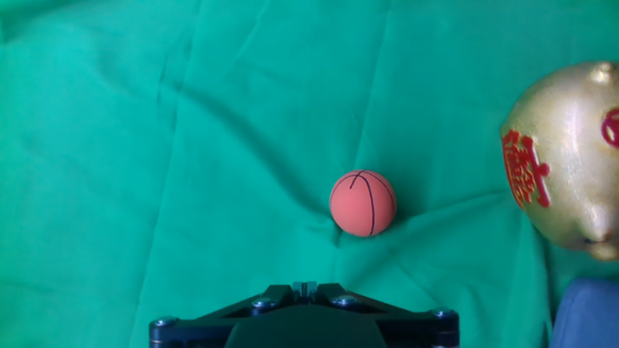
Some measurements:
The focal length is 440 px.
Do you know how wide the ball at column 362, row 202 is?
0.058 m
